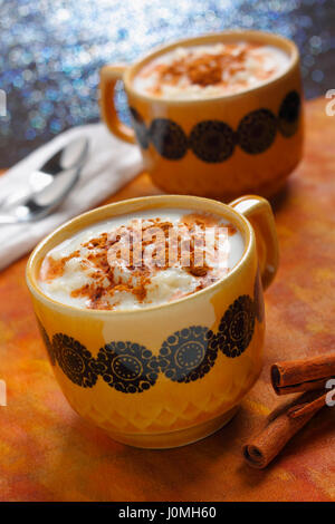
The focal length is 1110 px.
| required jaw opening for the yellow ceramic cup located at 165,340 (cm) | 9.7 |
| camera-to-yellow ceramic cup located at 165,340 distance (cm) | 41.2 |
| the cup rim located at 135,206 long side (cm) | 9.8 |
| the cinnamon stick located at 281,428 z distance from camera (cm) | 43.5 |
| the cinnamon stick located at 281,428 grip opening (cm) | 1.2 |
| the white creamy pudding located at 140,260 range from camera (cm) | 44.2 |
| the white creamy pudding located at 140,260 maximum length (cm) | 8.3 |
